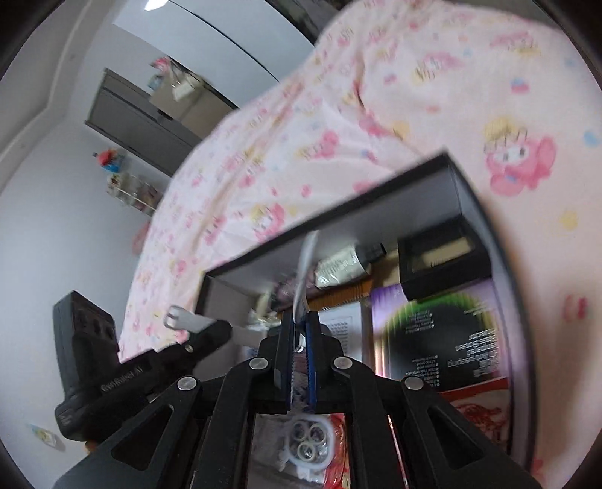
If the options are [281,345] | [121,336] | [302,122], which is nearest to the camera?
[281,345]

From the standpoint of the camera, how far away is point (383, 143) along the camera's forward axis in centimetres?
27.8

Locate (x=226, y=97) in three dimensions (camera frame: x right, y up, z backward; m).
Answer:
(-0.586, 1.294, -1.512)

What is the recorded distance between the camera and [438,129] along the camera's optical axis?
22.3cm

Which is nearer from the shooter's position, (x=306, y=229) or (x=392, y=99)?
(x=306, y=229)

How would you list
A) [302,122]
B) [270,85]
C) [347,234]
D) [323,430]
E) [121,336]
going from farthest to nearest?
[270,85] > [121,336] > [302,122] > [347,234] > [323,430]

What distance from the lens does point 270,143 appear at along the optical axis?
57.8 centimetres

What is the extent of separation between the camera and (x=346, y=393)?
69mm

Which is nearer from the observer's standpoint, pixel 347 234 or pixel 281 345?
pixel 281 345

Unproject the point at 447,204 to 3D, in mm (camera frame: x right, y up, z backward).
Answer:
(134, 47, -173)

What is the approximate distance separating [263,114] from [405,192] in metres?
0.727

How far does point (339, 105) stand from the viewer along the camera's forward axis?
41.8 cm

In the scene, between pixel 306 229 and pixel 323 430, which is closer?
pixel 323 430

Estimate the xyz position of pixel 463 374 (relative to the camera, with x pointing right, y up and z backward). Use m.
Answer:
(0.119, -0.084, -0.119)

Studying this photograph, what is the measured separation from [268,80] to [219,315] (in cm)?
179.5

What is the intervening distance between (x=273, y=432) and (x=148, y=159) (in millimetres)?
3185

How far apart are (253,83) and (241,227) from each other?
1589 millimetres

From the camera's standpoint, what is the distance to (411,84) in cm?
27.2

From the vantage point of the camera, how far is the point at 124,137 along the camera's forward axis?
197.0 centimetres

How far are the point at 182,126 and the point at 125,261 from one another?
1594 millimetres

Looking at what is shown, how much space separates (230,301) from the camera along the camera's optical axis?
0.305 metres

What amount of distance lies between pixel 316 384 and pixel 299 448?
156 millimetres

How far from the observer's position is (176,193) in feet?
3.452
